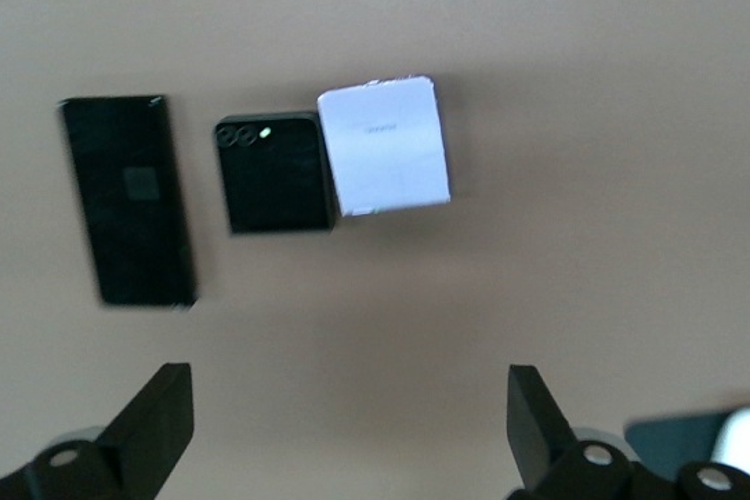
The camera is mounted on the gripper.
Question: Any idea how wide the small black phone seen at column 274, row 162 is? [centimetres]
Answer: 7.1 cm

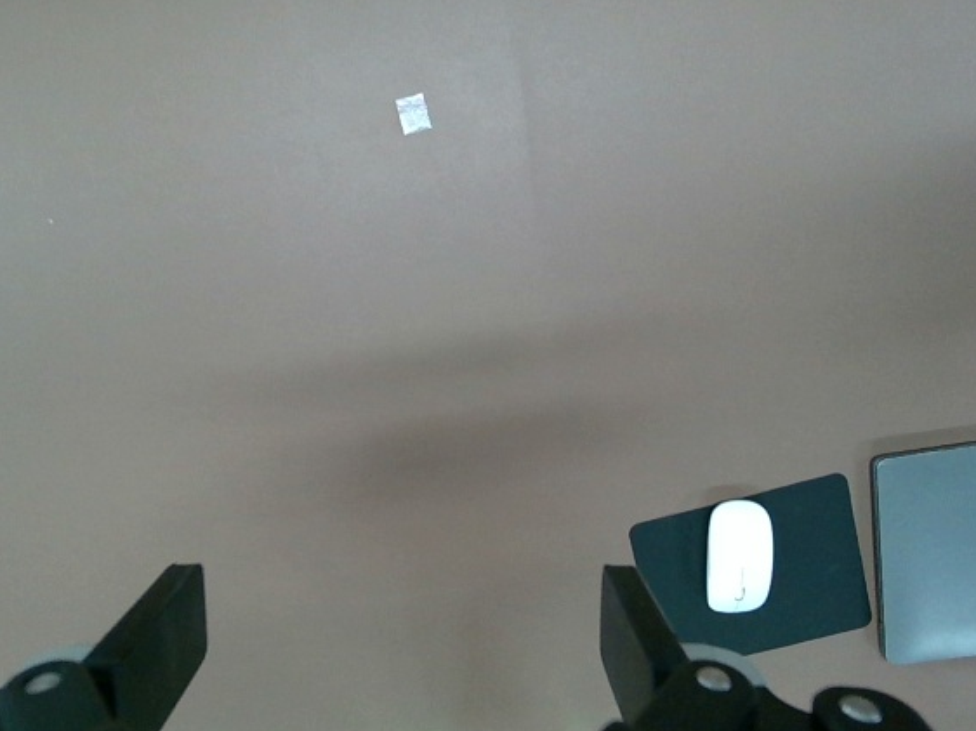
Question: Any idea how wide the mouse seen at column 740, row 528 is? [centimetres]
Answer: 5.8 cm

